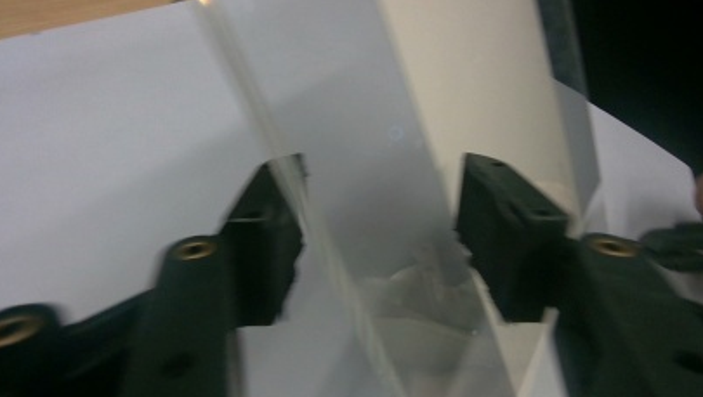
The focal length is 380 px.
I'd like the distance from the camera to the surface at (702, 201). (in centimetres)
30.4 centimetres
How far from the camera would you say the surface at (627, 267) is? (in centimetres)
6.6 centimetres
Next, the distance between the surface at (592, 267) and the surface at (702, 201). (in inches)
13.5 inches
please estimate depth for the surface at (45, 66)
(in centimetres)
23.4 centimetres
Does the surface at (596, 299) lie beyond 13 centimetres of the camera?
No
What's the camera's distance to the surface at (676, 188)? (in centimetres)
39.1 centimetres
